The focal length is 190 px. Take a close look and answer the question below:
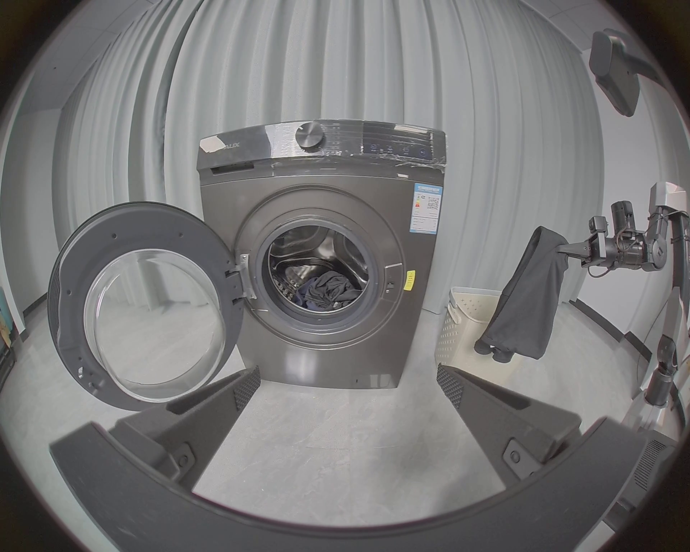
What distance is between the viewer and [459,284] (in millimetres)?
1078

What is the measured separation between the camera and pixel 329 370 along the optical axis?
0.603 metres

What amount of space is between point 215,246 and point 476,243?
48.00 inches

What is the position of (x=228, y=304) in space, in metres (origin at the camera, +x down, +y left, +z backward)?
(0.075, 0.293, -0.420)

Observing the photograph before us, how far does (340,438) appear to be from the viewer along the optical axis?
48.4cm

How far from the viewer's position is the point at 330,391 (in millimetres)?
651

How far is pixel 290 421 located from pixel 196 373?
373 millimetres

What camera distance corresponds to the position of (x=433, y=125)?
0.691 m

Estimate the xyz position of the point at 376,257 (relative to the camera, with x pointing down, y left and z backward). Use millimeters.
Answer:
(-42, -78, -449)

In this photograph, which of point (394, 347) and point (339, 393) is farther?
point (339, 393)

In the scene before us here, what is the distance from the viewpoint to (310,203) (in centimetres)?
40.4

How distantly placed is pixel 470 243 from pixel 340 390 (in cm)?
103.9

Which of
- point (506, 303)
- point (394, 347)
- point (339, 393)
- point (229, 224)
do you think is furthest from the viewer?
point (339, 393)

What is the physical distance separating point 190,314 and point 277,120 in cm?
94.2

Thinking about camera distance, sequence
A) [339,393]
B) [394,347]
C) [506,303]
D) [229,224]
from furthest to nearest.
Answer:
[339,393] > [394,347] > [229,224] > [506,303]

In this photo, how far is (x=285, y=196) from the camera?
39.6 cm

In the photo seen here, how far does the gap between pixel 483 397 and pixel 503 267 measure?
4.493ft

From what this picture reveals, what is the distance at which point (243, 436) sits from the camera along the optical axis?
448mm

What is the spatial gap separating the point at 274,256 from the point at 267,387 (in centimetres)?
54.0

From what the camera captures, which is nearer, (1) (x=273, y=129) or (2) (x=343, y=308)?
(1) (x=273, y=129)

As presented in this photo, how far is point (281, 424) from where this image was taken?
511mm

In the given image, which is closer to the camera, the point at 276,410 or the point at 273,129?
the point at 273,129

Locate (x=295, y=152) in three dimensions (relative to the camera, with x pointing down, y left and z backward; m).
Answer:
(-0.255, 0.103, -0.340)
